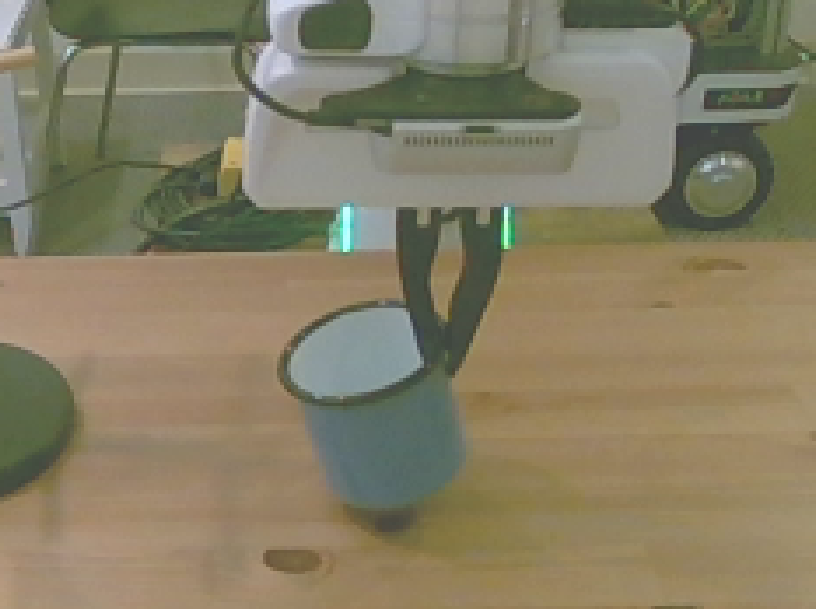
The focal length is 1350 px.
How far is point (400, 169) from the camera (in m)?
0.624
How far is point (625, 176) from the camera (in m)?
0.623
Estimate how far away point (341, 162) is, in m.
0.623
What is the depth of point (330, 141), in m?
0.618
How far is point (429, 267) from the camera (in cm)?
66.0
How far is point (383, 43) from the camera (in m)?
0.574
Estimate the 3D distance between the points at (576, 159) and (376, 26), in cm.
11.9
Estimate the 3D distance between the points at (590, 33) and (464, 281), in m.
0.132
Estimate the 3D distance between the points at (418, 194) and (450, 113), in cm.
4.1
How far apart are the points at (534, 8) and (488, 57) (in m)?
0.027
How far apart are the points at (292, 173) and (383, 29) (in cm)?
8.5
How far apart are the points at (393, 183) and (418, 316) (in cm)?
7.9
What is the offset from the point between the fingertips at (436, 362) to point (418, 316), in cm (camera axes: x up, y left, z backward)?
2.3, 1.3, 2.7
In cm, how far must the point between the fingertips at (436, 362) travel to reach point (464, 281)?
5.6
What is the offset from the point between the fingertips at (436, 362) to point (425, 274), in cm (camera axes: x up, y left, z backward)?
4.3, 1.1, 4.0
